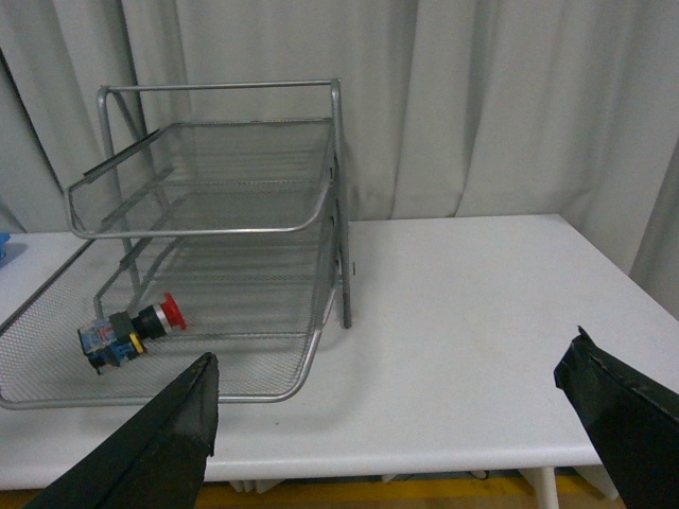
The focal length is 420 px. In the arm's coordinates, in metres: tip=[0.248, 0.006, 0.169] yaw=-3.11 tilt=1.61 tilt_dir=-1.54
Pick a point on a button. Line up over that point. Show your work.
Button: at (128, 332)
Spot straight below the gripper: below the picture
Gap right in the picture ≈ -0.185 m
Gap up in the picture ≈ 0.198 m
Picture right, in the arm's axes = (cos(yaw), sin(yaw)) = (cos(-3.11), sin(-3.11)) = (-1.000, -0.032)
Picture up, in the arm's axes = (-sin(yaw), cos(yaw)) = (0.032, -1.000)
Move = gap right · picture right + gap up · picture up = -0.185 · (-1.000, -0.032) + 0.198 · (0.032, -1.000) = (0.191, -0.192) m
New position = tip + move = (0.248, 0.006) + (0.191, -0.192) = (0.439, -0.186) m
Length of the move = √(0.191² + (-0.192)²) = 0.271 m
Lined up before moving (within 0.02 m)? 0.271 ≥ 0.02, so no
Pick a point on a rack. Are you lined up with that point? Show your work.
Rack: at (319, 217)
Spot straight below the gripper: below the picture
Gap right in the picture ≈ -0.029 m
Gap up in the picture ≈ 0.284 m
Picture right, in the arm's axes = (cos(yaw), sin(yaw)) = (cos(-3.11), sin(-3.11)) = (-1.000, -0.032)
Picture up, in the arm's axes = (-sin(yaw), cos(yaw)) = (0.032, -1.000)
Move = gap right · picture right + gap up · picture up = -0.029 · (-1.000, -0.032) + 0.284 · (0.032, -1.000) = (0.038, -0.283) m
New position = tip + move = (0.248, 0.006) + (0.038, -0.283) = (0.286, -0.277) m
Length of the move = √(0.038² + (-0.283)²) = 0.286 m
Lined up (within 0.02 m)? 0.286 ≥ 0.02, so no
